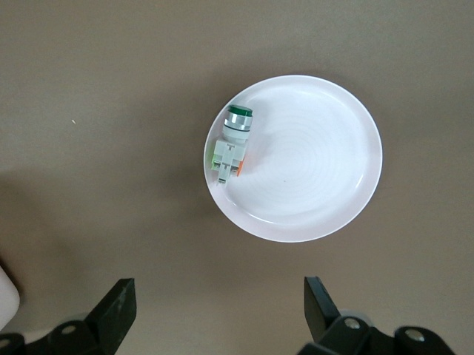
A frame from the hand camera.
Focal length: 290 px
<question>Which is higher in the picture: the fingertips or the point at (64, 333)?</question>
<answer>the fingertips</answer>
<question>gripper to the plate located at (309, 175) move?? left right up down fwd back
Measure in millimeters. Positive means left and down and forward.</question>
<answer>[-91, -45, +160]</answer>
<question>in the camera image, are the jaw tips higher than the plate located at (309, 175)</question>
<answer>no</answer>
